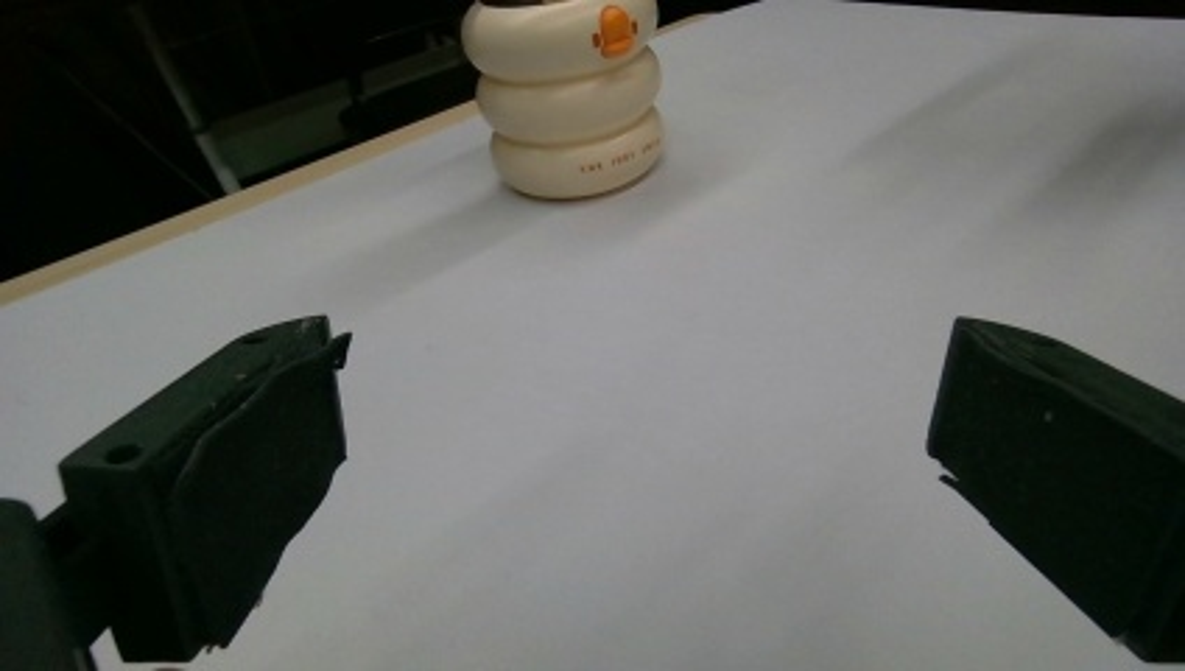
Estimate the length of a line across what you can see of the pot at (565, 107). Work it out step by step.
Actual span ≈ 9.3 cm
Edges: (479, 100), (655, 100)
Apparent span = 655 - 479 = 176 px
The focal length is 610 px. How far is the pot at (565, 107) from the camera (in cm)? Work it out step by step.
Depth = focal length × actual span / apparent span = 610 × 9.3 / 176 = 32.2 cm
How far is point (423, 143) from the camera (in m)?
0.445
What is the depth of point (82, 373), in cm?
27.6
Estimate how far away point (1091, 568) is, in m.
0.070
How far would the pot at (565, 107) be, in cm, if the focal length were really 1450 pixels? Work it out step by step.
Depth = focal length × actual span / apparent span = 1450 × 9.3 / 176 = 76.6 cm
